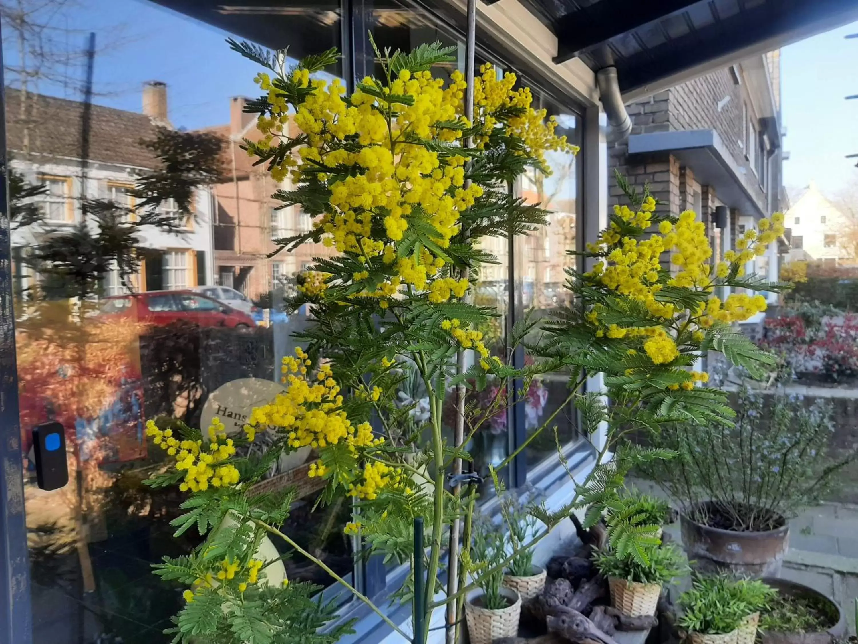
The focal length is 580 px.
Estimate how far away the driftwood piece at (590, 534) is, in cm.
276.2
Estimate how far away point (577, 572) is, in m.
2.55
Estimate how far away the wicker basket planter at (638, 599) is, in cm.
225.8
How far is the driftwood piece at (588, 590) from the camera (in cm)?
235.0
